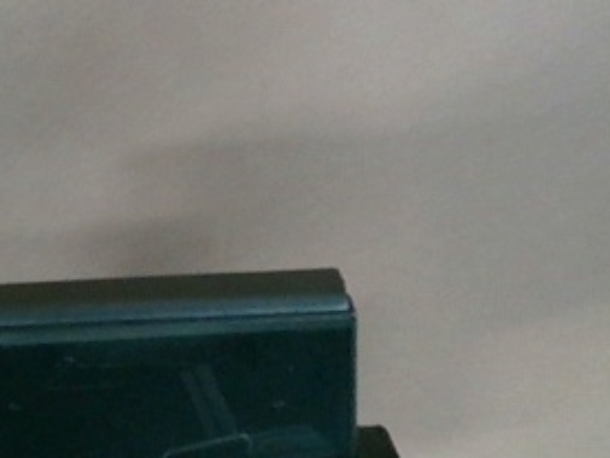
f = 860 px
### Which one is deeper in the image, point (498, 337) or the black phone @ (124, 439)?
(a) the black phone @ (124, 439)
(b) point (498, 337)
(b)

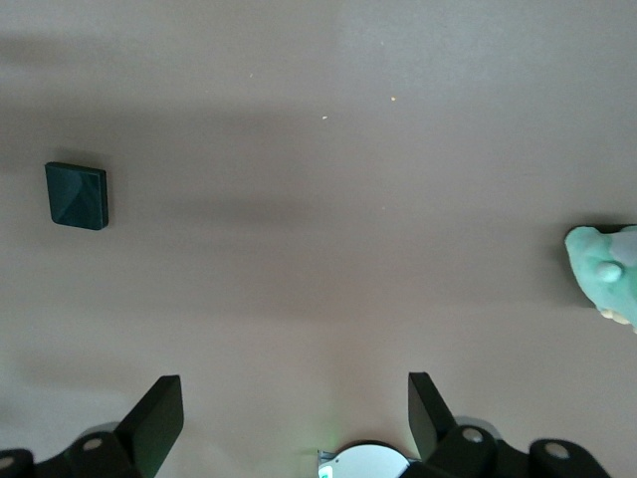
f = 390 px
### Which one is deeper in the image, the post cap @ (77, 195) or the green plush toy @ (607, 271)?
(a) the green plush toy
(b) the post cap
(b)

